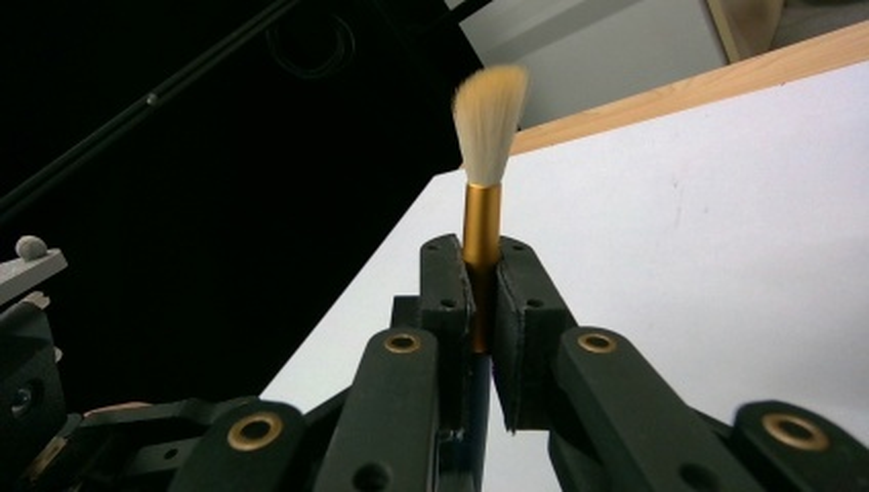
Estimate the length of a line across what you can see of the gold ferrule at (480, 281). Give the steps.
Actual size ≈ 3.5 cm
Edges: (478, 351), (483, 187)
Size in pixels = √((483 − 478)² + (351 − 187)²) = 164 px
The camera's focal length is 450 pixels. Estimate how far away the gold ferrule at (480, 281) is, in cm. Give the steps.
Distance from the camera = focal length × actual size ÷ size in pixels = 450 × 3.5 ÷ 164 = 9.6 cm
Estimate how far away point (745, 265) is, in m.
0.232
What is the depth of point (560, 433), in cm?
7.3
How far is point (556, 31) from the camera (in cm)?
142.3
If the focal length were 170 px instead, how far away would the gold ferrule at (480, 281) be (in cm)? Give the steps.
Distance from the camera = focal length × actual size ÷ size in pixels = 170 × 3.5 ÷ 164 = 3.6 cm
